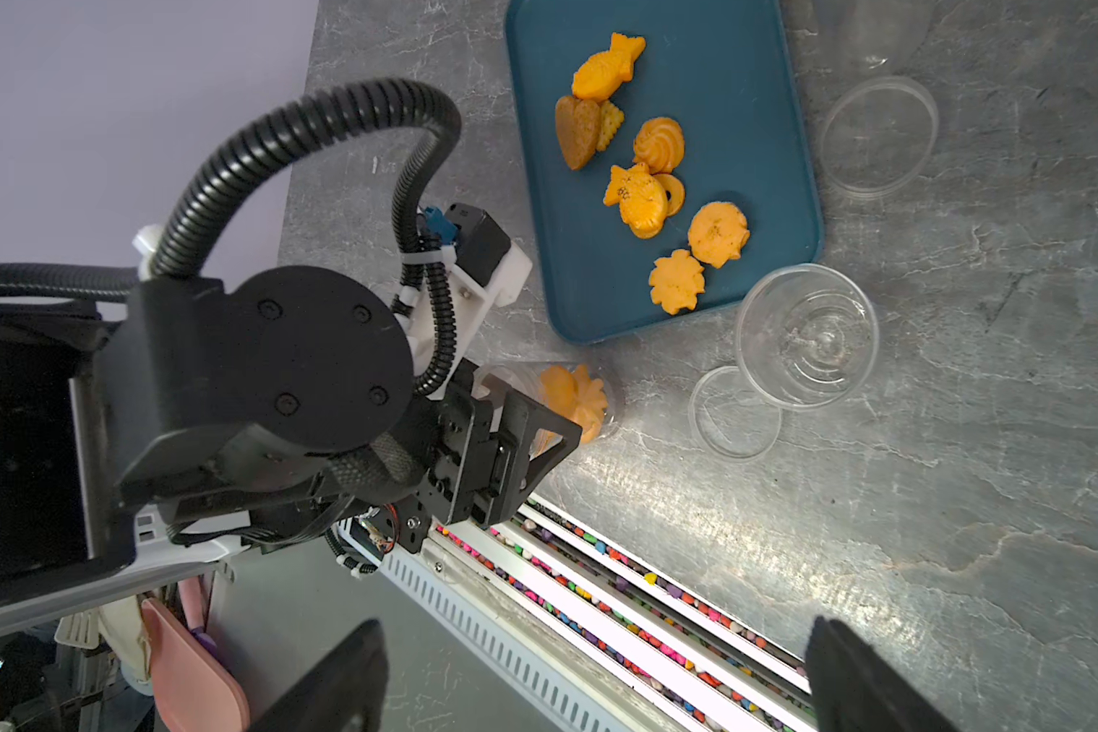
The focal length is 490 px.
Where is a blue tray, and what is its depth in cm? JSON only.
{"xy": [710, 79], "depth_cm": 35.7}
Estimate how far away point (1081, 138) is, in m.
0.263
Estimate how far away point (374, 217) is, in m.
0.546
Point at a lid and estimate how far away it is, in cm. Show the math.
Location: (884, 118)
Endpoints: (831, 108), (925, 163)
Size in pixels = √((925 - 831)² + (163 - 108)²) = 109 px
Real size ≈ 6.6 cm
Distance = focal length · real size / size in pixels = 490 · 6.6 / 109 = 29.7 cm
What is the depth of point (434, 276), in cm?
19.8
